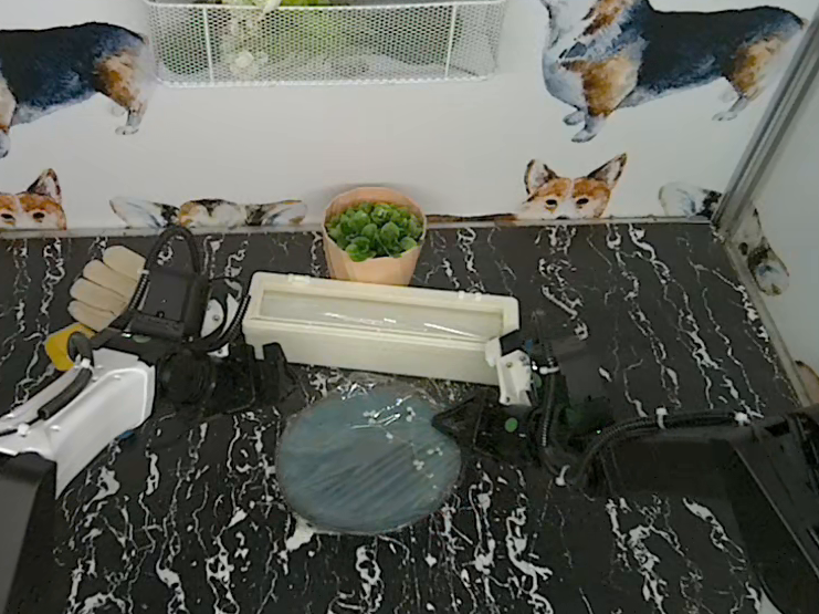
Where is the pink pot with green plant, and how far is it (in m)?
(374, 233), 1.034 m
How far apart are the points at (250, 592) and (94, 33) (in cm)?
69.0
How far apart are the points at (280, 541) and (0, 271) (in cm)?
59.2
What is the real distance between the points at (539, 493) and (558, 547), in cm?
6.3
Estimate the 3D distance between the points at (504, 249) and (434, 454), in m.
0.40
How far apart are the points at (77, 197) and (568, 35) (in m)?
0.73
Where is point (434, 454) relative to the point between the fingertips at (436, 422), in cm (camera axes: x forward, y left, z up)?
-2.8, 0.6, -3.3
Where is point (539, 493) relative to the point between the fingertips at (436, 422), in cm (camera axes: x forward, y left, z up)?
-2.5, -11.7, -8.0
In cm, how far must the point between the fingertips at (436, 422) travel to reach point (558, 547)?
19.3
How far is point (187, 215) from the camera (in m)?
1.26
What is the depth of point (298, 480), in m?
0.95
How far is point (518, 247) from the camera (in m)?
1.23
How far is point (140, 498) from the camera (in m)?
0.96
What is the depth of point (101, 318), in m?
1.13
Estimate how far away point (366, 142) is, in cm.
115.2
